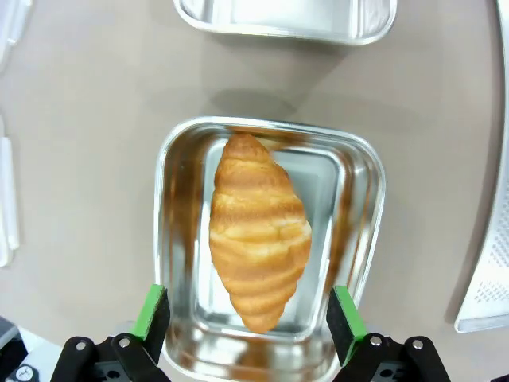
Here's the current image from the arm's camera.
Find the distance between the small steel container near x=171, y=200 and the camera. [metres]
0.173 metres.
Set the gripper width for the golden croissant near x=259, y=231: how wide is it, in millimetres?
68 millimetres.
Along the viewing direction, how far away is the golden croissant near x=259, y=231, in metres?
0.173 metres.
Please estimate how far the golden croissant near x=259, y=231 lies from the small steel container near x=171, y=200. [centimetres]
5.8 centimetres.
